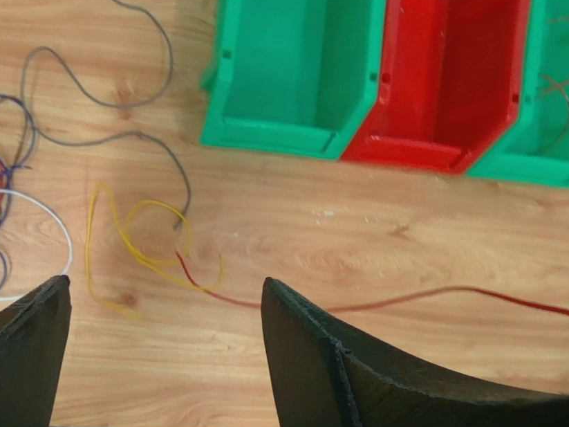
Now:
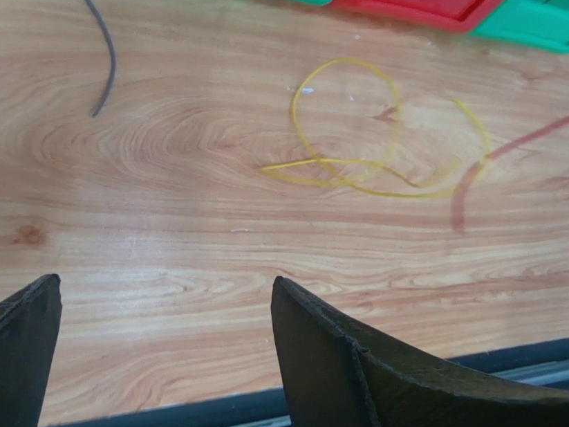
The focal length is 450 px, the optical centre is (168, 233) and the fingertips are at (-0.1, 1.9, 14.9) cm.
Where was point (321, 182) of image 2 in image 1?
[340, 279]
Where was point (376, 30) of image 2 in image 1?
[388, 171]
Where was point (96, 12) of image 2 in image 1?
[180, 166]
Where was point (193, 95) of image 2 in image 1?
[242, 216]
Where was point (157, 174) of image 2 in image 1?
[213, 266]
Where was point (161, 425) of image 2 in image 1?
out of view
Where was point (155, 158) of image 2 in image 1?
[212, 255]
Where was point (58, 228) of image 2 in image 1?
[145, 296]
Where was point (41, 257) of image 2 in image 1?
[133, 314]
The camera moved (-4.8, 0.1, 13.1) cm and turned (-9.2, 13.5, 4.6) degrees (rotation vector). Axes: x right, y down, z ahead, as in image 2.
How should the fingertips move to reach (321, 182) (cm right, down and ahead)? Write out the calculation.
In image 1: (340, 279)
Lens distortion: small
Without the rotation = (340, 279) rotated by (9.2, -13.5, -4.6) degrees = (226, 197)
Disparity in x = 226 - 321 = -95 px
Pixels from centre = 226 - 168 = 58 px
Depth = (focal length · move right - pixels from centre · move ahead) / disparity = (450 · (-4.8) - 58 · 13.1) / (-95) = (-2160 - 759.8) / (-95) = -2919.8 / (-95) = 30.7 cm
Right of the camera = (x - centre x) · depth / focal length = (321 - 168) · 30.7 / 450 = 10.4 cm
Down from the camera = (y - centre y) · depth / focal length = (182 - 233) · 30.7 / 450 = -3.5 cm
From the fingertips = (right, down, depth) - fingertips = (10.4, -3.5, 30.7) - (-0.1, 1.9, 14.9) = (10.5, -5.4, 15.8) cm
Between the fingers? no
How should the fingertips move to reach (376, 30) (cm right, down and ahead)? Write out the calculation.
In image 1: (388, 171)
Lens distortion: small
Without the rotation = (388, 171) rotated by (9.2, -13.5, -4.6) degrees = (266, 90)
Disparity in x = 266 - 376 = -110 px
Pixels from centre = 266 - 168 = 98 px
Depth = (focal length · move right - pixels from centre · move ahead) / disparity = (450 · (-4.8) - 98 · 13.1) / (-110) = (-2160 - 1283.8) / (-110) = -3443.8 / (-110) = 31.3 cm
Right of the camera ≈ 14.7 cm
Down from the camera ≈ -14.2 cm
From the fingertips = (right, down, depth) - fingertips = (14.7, -14.2, 31.3) - (-0.1, 1.9, 14.9) = (14.8, -16.1, 16.4) cm
Between the fingers? no
